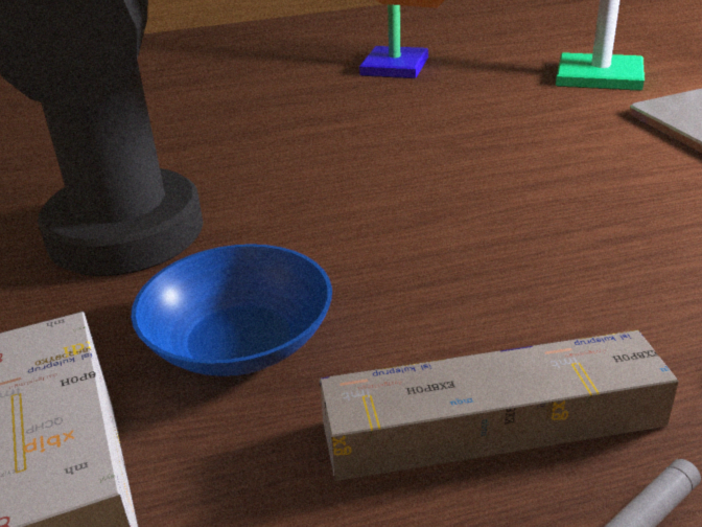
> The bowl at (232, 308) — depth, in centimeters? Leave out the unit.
56.4
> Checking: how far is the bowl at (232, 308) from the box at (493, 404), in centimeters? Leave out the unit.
22.1
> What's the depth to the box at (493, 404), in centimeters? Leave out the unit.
42.4
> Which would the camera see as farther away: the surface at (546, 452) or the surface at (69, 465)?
surface at (546, 452)
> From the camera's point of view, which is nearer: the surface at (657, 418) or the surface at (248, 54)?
surface at (657, 418)
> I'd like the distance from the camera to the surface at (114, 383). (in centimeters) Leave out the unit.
50.8
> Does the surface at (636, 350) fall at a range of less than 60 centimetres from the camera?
Yes
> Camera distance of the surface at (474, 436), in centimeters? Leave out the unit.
43.0
